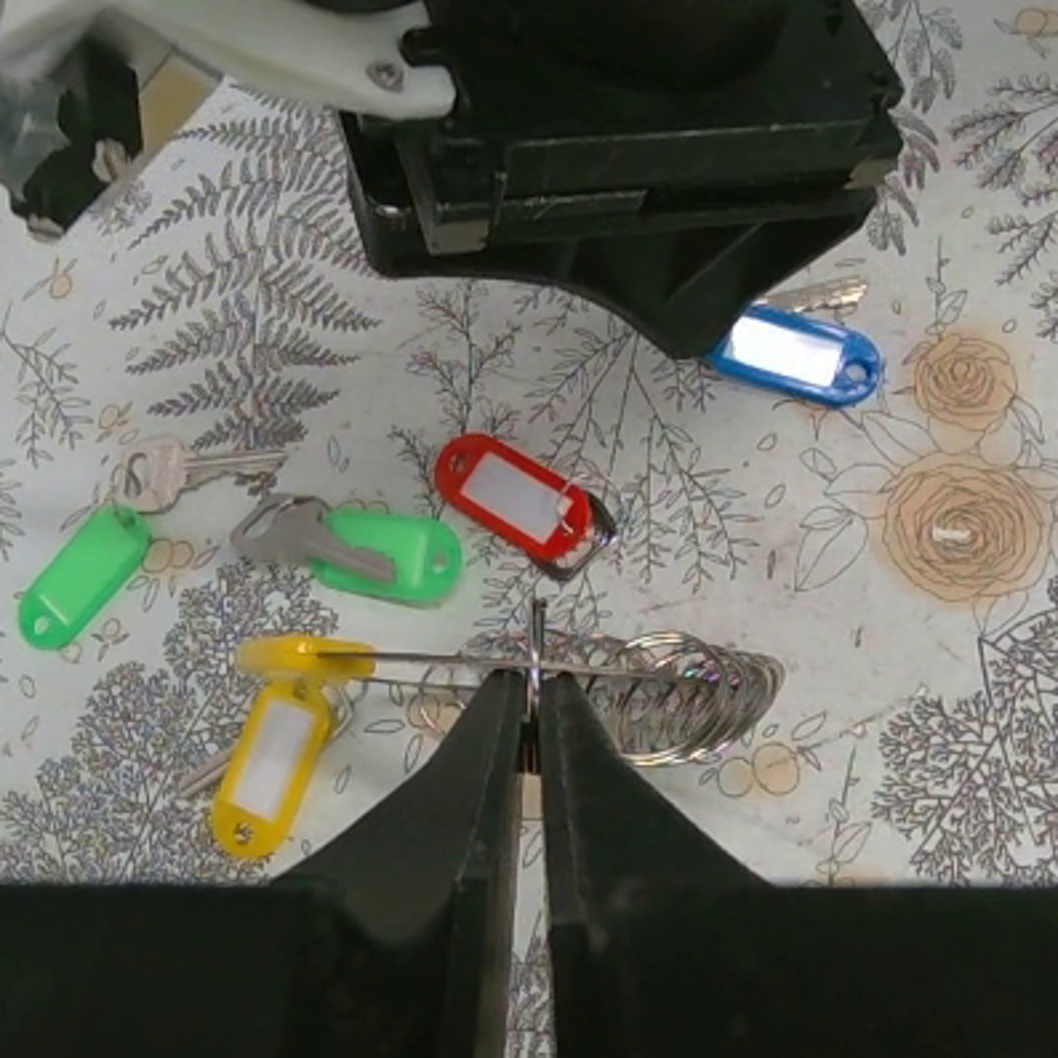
(1) If the image were wrongly displayed as its mirror image, which way would one look from the bright green tag located at (105, 552) to find the yellow tag located at (289, 726), right or left?
Solution: left
(2) Which is nearer to bumping into the top border of the picture: the bright green tag located at (105, 552) or the blue tag located at (822, 361)?
Solution: the blue tag
(3) Seen by the camera, which item is not farther left, the blue tag located at (822, 361) or the bright green tag located at (105, 552)?
Solution: the blue tag
(4) Told to pick the object farther left in the photo, which should the robot choose: the blue tag located at (822, 361) or the yellow tag located at (289, 726)?
Solution: the yellow tag
(5) Suppose the photo is turned upside down. Does the blue tag located at (822, 361) end up nearer the top than the bright green tag located at (105, 552)?
Solution: no
